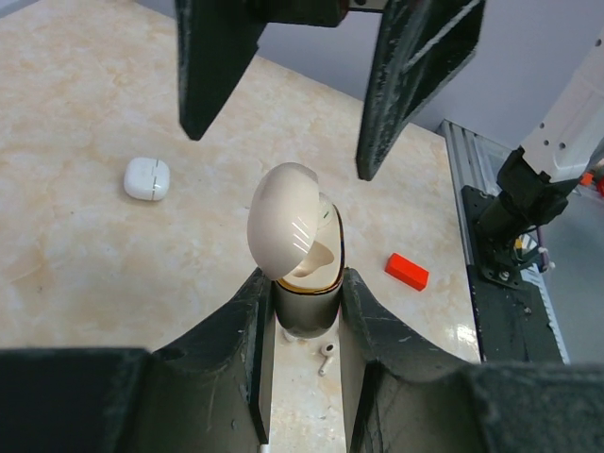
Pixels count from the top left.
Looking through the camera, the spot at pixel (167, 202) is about 0.45 m away.
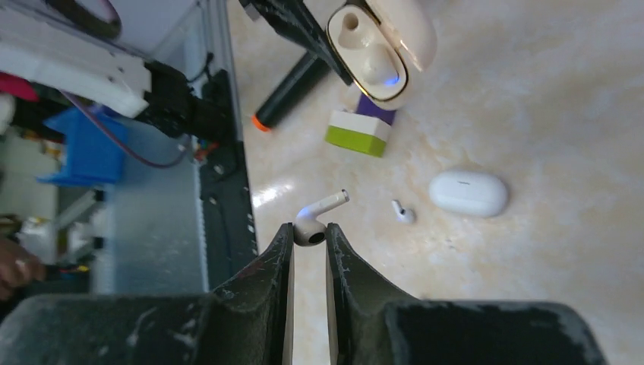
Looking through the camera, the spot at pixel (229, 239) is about 0.51 m away.
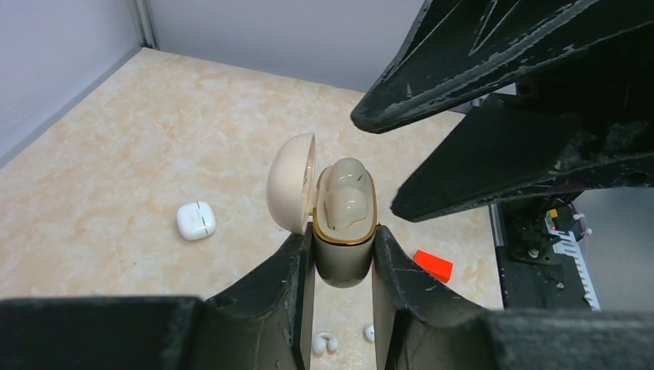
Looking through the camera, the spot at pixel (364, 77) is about 0.80 m away.
